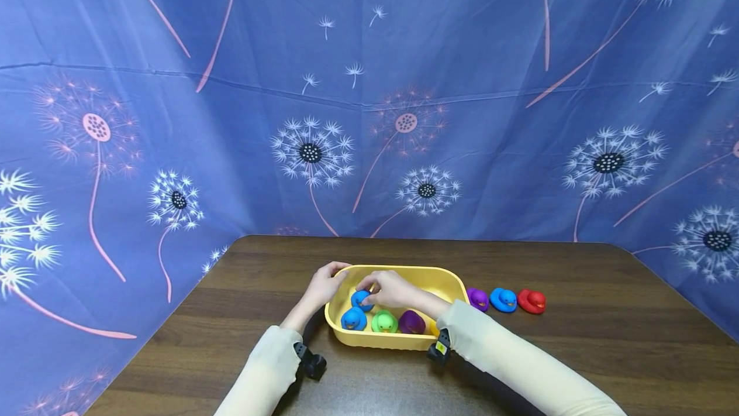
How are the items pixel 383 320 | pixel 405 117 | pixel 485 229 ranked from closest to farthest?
pixel 383 320 < pixel 405 117 < pixel 485 229

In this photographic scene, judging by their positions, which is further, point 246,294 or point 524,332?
point 246,294

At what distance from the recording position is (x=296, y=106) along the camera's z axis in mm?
522

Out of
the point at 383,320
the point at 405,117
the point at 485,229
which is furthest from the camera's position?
the point at 485,229

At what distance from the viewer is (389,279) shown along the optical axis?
0.455 meters

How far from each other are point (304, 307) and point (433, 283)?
0.851 ft

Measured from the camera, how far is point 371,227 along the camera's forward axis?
723 millimetres

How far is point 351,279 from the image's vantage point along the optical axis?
0.564 metres

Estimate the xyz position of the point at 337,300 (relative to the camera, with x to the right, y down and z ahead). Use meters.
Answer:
(-0.063, 0.204, 0.539)

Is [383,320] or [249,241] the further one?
[249,241]

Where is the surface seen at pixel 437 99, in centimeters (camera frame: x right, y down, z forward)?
(12.6, -22.2, 50.5)

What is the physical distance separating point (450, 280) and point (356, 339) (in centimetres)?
21.2

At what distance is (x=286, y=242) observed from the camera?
0.749 metres

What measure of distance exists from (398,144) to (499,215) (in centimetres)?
32.4

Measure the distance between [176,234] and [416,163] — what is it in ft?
1.709

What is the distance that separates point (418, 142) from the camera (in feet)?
1.838

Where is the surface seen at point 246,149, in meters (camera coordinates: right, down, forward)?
(-0.270, -0.142, 0.591)

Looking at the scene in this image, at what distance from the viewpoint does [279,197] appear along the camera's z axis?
2.200 ft

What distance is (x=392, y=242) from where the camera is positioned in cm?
75.2

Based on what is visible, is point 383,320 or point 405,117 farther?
point 405,117

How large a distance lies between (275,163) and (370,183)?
220 mm

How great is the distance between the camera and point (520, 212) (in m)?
0.664

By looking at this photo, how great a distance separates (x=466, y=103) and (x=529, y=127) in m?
0.139
